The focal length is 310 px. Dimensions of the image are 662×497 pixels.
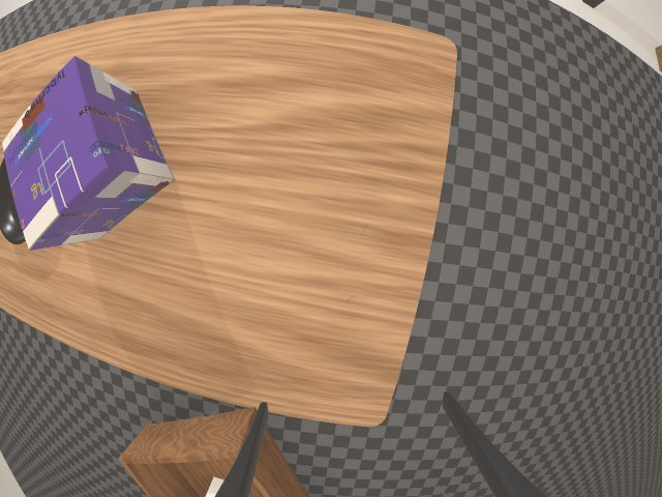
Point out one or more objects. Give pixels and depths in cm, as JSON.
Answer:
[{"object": "box", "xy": [82, 157], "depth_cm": 9.6}]

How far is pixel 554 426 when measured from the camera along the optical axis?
18.1 cm

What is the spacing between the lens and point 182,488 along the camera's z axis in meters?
0.171

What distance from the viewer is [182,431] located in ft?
0.528

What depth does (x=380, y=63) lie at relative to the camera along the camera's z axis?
151 millimetres

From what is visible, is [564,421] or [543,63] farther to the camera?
[564,421]

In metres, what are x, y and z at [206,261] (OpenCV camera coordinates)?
(-0.069, 0.007, 0.163)

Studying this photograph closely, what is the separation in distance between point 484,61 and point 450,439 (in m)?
0.248

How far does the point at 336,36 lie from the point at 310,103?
1.76 inches

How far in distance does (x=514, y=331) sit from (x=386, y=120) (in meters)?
0.149

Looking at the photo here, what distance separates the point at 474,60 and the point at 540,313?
0.536 ft

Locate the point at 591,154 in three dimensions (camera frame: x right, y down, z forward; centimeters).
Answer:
(17.9, -6.4, 15.6)

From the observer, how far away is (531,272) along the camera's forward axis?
16.5cm

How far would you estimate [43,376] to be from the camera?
0.176 meters

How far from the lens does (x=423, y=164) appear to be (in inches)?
6.19

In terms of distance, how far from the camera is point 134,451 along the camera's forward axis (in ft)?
0.467

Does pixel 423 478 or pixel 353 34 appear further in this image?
pixel 423 478

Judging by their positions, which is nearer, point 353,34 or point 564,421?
point 353,34
